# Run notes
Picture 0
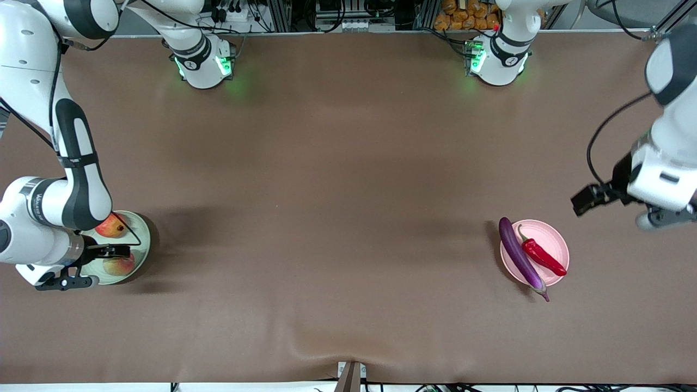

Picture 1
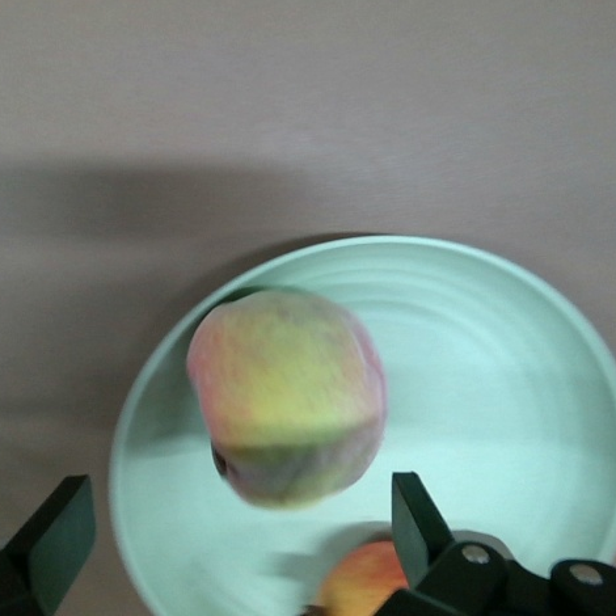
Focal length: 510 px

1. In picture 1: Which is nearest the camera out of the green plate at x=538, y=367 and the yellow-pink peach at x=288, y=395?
The yellow-pink peach.
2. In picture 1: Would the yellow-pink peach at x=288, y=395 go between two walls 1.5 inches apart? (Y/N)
N.
